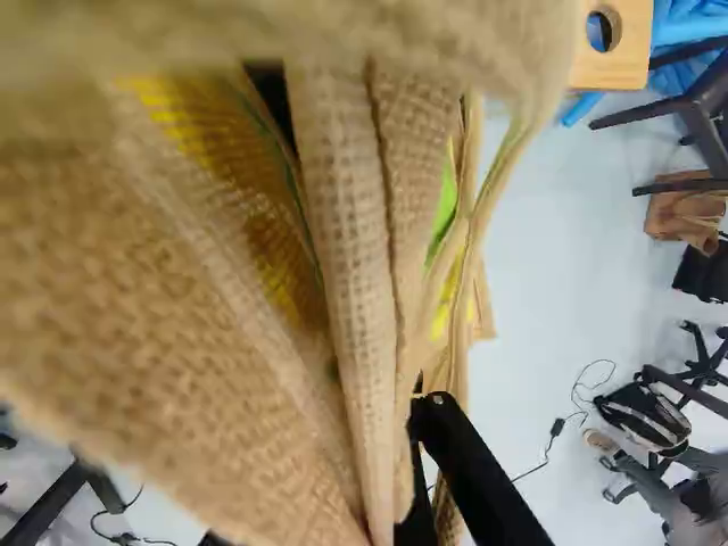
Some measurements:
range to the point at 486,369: 149.9 centimetres
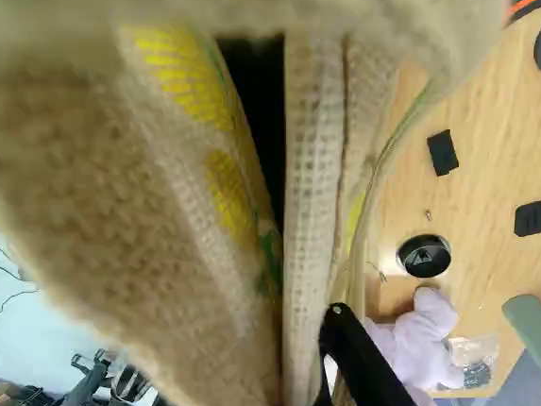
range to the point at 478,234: 36.9 centimetres
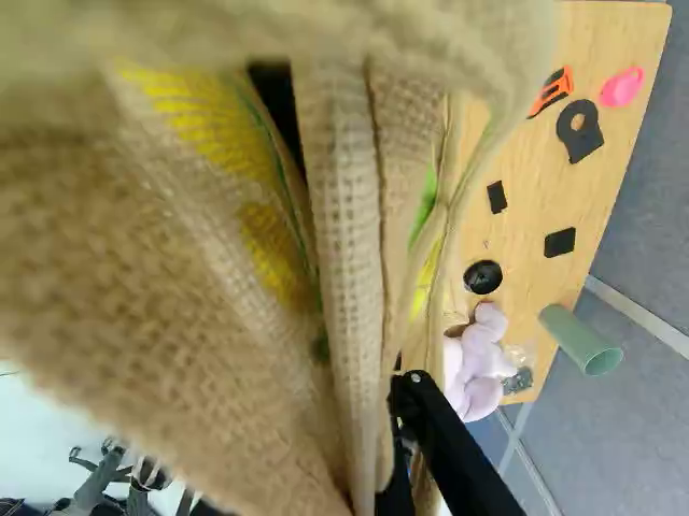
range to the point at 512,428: 117.9 centimetres
